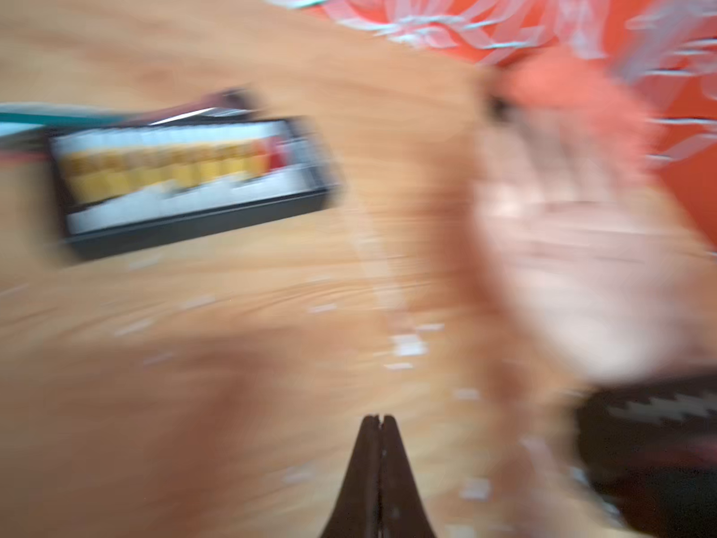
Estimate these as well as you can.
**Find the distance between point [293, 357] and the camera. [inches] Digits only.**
6.4

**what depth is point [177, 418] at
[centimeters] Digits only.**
13.7

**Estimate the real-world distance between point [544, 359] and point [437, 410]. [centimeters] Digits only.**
10.3

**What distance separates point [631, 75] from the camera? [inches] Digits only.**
21.6

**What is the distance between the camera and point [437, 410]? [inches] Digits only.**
6.9

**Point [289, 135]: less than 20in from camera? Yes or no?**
yes

